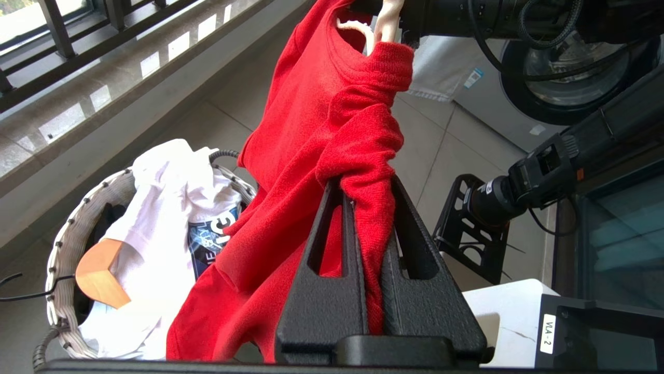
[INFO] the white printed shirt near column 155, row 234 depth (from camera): 59.4 centimeters
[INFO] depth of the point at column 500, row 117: 157.7 centimeters
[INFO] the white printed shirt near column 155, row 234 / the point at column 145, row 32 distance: 55.0 centimeters
